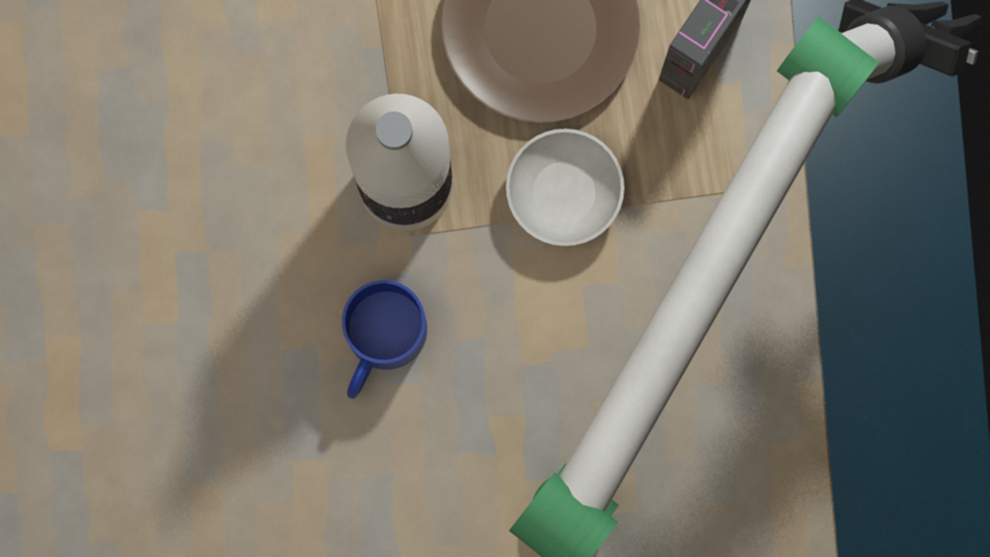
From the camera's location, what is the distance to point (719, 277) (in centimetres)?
204.8

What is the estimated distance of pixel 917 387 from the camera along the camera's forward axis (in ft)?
10.533

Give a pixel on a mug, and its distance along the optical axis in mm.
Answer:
(382, 329), 2528 mm

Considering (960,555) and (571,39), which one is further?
(960,555)

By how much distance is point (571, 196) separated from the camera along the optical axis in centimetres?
254.0

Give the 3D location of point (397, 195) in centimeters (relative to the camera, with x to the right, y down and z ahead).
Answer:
(-8.3, -7.1, 230.9)

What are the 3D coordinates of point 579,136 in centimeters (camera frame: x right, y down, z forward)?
(7.9, -13.2, 251.9)

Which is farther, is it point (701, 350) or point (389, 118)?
point (701, 350)

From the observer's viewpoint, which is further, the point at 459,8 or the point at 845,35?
the point at 459,8

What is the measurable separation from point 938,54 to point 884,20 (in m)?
0.059

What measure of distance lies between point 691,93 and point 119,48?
54.2 centimetres

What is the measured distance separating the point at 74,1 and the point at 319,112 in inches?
10.09

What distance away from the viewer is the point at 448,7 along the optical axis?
8.343ft

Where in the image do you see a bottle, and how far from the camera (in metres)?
(401, 161), 2.270 metres

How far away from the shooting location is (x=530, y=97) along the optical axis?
8.347 ft

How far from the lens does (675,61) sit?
2435 millimetres

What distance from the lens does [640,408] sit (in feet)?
6.599

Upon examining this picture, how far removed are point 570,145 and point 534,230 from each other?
8.9 centimetres

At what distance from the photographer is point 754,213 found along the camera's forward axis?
6.772 ft
